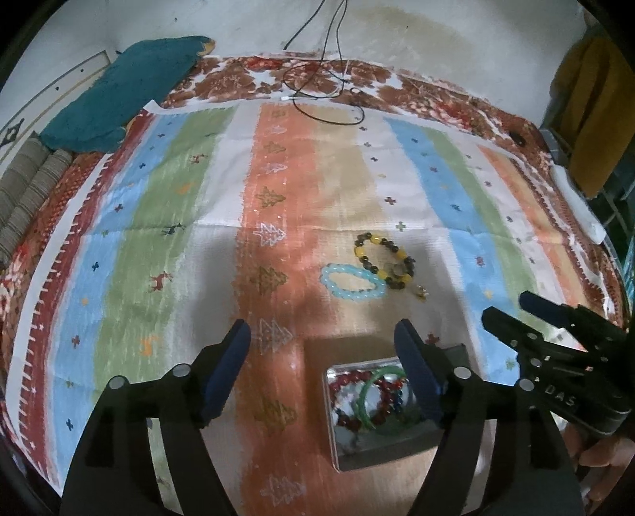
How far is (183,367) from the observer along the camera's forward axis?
0.241 feet

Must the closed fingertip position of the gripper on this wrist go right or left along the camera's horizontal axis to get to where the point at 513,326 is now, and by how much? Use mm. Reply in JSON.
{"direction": "right", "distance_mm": 123}

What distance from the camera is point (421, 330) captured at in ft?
0.876

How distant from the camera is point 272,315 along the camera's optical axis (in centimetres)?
24.6

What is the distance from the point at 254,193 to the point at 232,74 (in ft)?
1.845

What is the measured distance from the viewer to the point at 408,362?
0.303ft

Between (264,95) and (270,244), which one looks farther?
(264,95)

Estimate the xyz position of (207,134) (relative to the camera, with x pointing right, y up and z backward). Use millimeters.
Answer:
(-230, 256, -404)

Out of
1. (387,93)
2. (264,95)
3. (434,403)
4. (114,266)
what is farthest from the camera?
(387,93)

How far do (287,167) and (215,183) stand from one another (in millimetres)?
119

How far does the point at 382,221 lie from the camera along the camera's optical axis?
1.132ft

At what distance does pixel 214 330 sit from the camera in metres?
0.226

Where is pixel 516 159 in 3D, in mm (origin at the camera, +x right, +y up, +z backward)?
(745, 391, -647)

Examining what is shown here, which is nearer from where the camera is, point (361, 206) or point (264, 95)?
point (361, 206)

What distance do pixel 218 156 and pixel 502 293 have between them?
20.81 inches

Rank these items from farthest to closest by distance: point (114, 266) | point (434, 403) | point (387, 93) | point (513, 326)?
point (387, 93) > point (114, 266) > point (513, 326) > point (434, 403)

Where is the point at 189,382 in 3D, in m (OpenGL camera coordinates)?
(-0.046, -0.041, -0.068)

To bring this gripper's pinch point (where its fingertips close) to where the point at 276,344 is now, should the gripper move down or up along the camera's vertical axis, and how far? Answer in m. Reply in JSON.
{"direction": "down", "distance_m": 0.046}

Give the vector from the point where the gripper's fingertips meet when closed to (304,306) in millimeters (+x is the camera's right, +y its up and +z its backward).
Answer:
(-18, -13, -130)

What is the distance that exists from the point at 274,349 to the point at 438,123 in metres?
0.774

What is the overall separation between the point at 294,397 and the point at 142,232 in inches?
11.46

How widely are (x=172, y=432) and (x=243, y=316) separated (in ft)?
0.650

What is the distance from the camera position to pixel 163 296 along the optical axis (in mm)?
235

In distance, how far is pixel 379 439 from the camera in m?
0.194

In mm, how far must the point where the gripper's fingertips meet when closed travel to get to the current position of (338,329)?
130

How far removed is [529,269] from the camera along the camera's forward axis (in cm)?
35.4

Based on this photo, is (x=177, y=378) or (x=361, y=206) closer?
(x=177, y=378)
